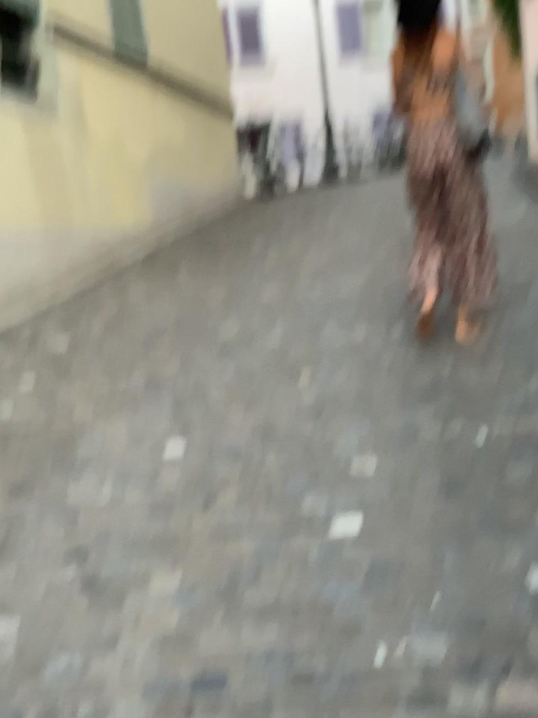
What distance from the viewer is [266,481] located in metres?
3.38

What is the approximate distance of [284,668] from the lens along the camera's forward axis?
2.30m

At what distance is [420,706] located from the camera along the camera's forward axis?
2.13 meters

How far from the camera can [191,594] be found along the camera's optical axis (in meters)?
2.70

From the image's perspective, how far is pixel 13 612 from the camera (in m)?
2.73

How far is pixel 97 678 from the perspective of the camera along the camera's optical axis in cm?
238

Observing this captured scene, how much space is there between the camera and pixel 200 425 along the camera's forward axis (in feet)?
12.3

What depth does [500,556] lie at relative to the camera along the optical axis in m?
2.74

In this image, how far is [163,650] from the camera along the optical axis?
8.06 ft

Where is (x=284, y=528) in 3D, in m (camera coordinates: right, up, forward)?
(0.05, -0.51, 3.03)
